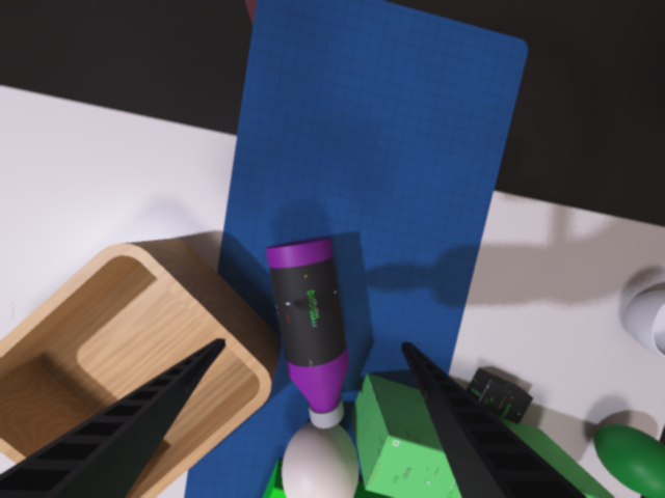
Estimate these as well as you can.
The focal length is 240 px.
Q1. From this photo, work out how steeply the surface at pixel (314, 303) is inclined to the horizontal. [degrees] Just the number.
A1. 13

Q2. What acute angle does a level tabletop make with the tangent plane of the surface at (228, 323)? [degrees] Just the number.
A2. 89

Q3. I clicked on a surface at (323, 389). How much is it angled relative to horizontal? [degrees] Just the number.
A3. 24

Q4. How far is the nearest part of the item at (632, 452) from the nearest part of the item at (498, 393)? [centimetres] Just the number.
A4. 9.6

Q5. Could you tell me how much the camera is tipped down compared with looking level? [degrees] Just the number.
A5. 83

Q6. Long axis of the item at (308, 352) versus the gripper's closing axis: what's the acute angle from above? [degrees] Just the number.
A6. 81

